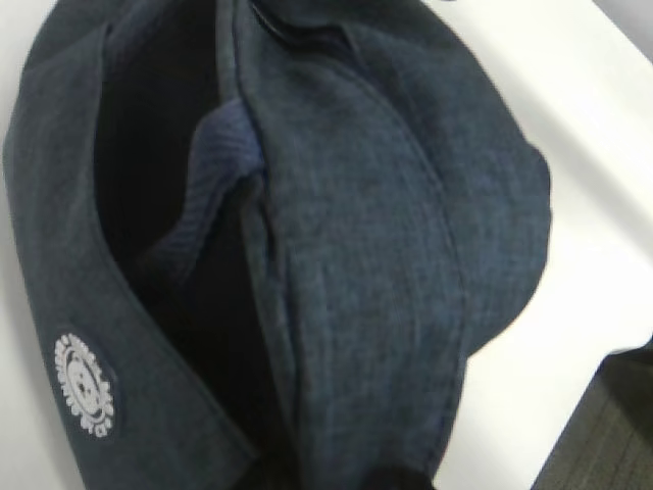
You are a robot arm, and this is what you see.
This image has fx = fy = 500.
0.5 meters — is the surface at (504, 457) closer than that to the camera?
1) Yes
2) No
1
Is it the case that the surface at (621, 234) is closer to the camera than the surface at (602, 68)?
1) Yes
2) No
1
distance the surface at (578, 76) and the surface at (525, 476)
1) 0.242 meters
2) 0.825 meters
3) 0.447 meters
3
